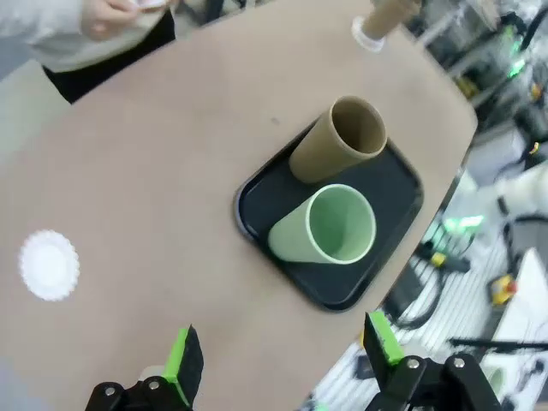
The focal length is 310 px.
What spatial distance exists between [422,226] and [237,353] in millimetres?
426

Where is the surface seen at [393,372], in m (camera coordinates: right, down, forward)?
(0.040, 0.055, 0.089)

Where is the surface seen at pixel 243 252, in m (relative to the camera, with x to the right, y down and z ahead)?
(-0.045, 0.064, 0.450)

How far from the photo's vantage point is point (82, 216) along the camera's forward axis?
38.1 cm

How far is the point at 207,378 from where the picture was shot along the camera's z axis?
0.39m

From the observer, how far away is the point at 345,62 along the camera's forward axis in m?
0.61

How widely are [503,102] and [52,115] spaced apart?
2.93 metres

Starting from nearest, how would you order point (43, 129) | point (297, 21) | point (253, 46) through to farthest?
point (43, 129) < point (253, 46) < point (297, 21)

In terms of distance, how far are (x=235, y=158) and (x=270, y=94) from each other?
144mm

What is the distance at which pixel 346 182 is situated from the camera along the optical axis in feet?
1.74

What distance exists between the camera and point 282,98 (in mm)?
532

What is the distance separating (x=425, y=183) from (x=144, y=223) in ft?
1.80

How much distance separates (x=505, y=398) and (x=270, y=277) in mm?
982

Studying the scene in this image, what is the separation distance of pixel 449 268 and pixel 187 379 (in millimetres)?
811

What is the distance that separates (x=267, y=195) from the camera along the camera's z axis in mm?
479

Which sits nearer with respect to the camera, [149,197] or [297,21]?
[149,197]

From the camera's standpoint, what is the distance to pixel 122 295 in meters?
0.38

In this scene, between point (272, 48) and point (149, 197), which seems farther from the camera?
point (272, 48)

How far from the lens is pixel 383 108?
618mm

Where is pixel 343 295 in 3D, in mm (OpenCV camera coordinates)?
(114, 143, 484)

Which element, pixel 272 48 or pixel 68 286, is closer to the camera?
pixel 68 286

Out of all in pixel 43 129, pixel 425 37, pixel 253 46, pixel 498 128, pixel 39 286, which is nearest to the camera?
pixel 39 286

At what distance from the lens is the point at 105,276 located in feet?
1.24
